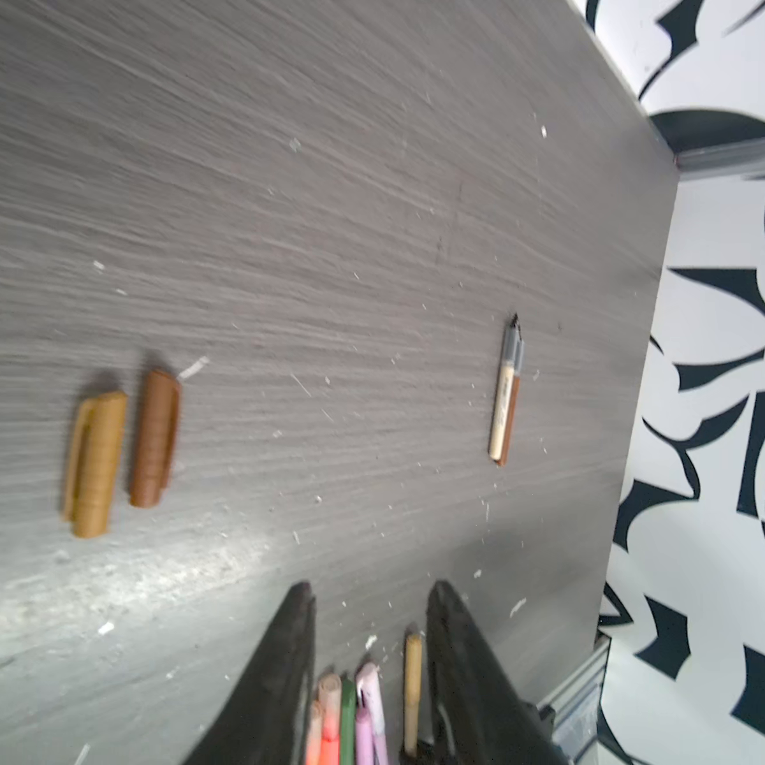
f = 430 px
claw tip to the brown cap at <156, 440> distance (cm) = 13
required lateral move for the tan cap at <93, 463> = left
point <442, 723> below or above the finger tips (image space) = below
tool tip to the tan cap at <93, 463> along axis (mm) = 79
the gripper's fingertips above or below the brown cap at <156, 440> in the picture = below
